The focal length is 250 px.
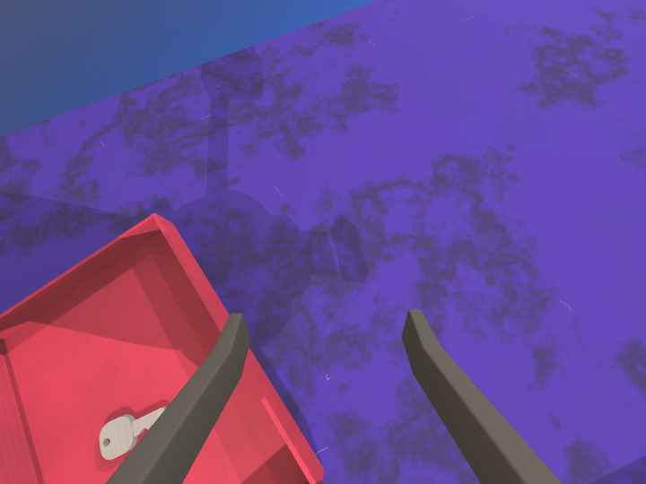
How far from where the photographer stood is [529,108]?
201 mm

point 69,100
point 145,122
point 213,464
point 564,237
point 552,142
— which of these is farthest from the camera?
point 69,100

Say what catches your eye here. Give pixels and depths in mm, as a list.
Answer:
- tray (133, 366): 156 mm
- key (125, 433): 142 mm

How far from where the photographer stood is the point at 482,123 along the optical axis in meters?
0.199

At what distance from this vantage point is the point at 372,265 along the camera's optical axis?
16.9cm

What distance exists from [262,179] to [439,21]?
0.231 metres

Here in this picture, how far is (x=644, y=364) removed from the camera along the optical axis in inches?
5.50

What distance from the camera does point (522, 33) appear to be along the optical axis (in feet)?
0.747

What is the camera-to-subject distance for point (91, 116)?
0.234 meters

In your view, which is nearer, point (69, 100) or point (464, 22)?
point (464, 22)

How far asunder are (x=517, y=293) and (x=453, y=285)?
38 mm

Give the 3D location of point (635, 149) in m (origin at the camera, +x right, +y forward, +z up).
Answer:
(0.226, 0.182, 0.067)

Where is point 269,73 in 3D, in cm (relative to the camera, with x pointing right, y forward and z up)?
(-5.0, 23.5, 15.6)

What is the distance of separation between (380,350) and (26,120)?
2.474 m

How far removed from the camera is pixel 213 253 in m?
0.180

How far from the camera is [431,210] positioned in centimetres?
17.9

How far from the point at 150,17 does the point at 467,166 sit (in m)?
2.614

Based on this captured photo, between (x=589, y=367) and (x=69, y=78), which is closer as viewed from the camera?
(x=589, y=367)
